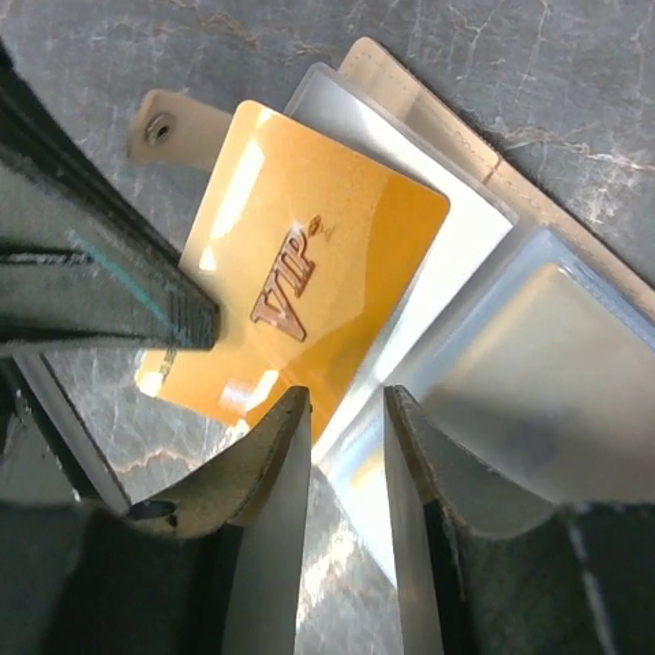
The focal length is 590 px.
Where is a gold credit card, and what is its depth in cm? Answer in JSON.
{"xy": [317, 224], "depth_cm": 14.5}
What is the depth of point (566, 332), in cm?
13.4
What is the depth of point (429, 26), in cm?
15.2
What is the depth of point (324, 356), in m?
0.16
